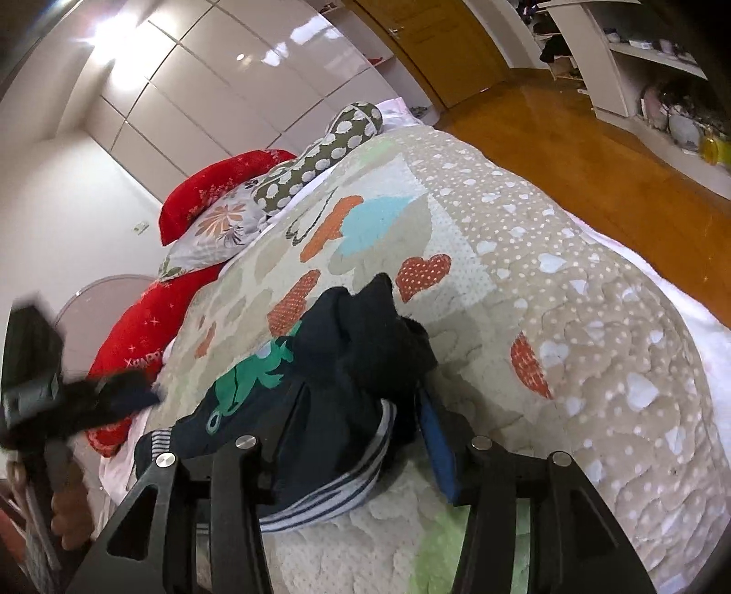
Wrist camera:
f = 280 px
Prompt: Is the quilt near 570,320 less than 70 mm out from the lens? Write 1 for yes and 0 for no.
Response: 0

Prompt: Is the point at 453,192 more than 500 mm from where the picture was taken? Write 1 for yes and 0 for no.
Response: 0

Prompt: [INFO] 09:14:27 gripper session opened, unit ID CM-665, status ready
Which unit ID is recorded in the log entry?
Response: The recorded unit ID is CM-665.

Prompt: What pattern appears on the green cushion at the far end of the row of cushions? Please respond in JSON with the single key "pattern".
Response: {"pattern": "white spots"}

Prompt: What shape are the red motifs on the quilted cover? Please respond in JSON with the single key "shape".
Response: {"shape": "heart"}

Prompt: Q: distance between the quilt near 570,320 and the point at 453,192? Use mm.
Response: 172 mm

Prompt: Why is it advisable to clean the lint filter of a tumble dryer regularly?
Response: Removing the lint keeps air flowing properly and reduces the risk of fire.

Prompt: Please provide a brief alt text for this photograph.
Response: Gripper above dark clothing on a bed

